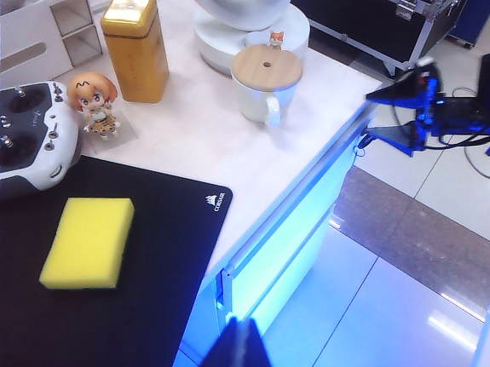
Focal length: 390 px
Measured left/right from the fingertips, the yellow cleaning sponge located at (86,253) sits 0.194 m to the left.
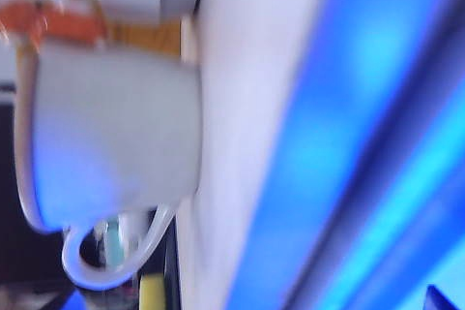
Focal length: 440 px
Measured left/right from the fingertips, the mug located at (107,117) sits 0.080 m to the left.
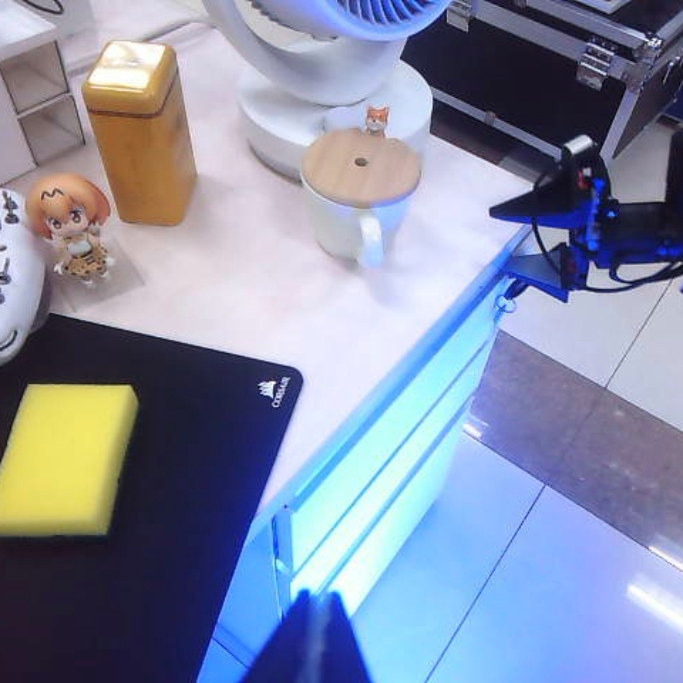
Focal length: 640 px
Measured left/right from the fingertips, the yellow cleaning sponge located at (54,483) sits 0.195 m to the left.
